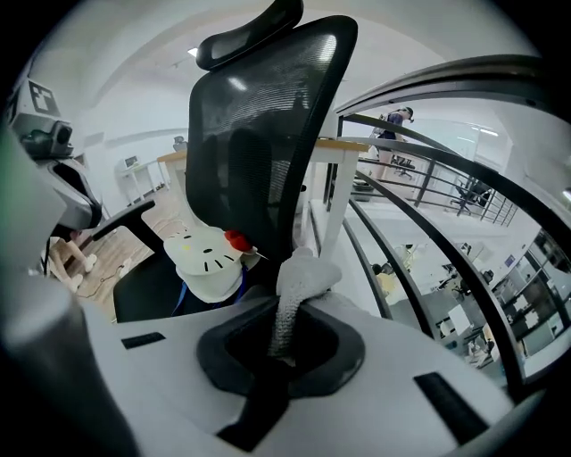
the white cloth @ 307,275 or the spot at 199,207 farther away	the spot at 199,207
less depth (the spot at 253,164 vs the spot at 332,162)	the spot at 253,164
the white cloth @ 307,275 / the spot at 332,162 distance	0.409 m
